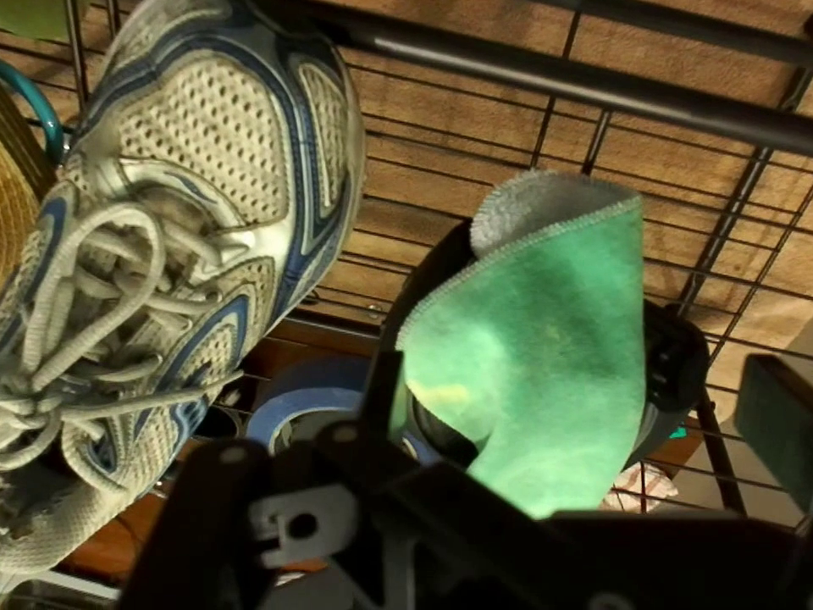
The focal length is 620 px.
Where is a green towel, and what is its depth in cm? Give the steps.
Location: (520, 341)
Edge pixels: (400, 348), (643, 342)
Apparent span = √((643 - 400)² + (348 - 342)²) = 243 px
True span ≈ 9.4 cm
Depth = focal length × true span / apparent span = 620 × 9.4 / 243 = 24.0 cm
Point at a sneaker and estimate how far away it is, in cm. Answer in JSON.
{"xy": [200, 208], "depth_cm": 21.9}
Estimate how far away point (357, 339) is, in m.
0.69
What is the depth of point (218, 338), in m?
0.25
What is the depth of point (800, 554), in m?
0.08
